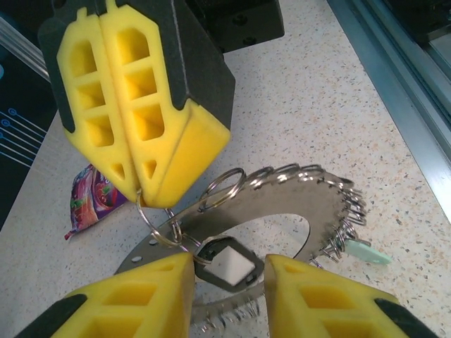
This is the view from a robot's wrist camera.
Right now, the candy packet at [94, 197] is 35.3 cm from the gripper tips.
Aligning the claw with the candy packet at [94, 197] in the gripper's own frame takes 19.4 cm to the left and 14.2 cm down.
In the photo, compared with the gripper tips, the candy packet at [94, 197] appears higher.
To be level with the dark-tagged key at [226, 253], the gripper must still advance 1.3 cm.
